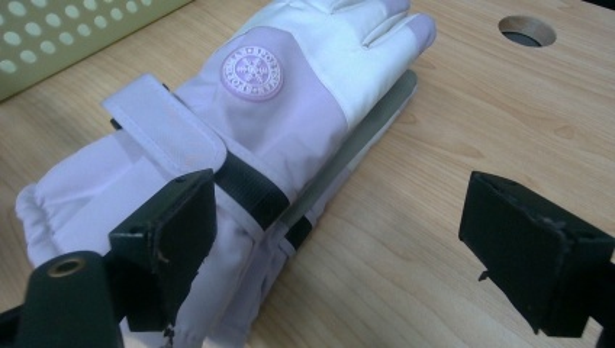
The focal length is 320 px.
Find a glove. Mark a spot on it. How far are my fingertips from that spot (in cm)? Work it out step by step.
Where the fingertips would meet: pixel (331, 192), depth ~ 11.2 cm
Glove: pixel (257, 121), depth ~ 14.4 cm
Ahead = object depth - fingertip depth = 14.4 - 11.2 = 3.2 cm
Right of the fingertips ~ -3.1 cm
Down from the fingertips ~ -3.1 cm
Straight-line distance = sqrt(ahead**2 + right**2 + down**2) = sqrt(3.2**2 + (-3.1)**2 + (-3.1)**2) = 5.4 cm
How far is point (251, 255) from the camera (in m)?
0.116
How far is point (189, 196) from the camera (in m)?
0.078
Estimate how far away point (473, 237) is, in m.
0.088
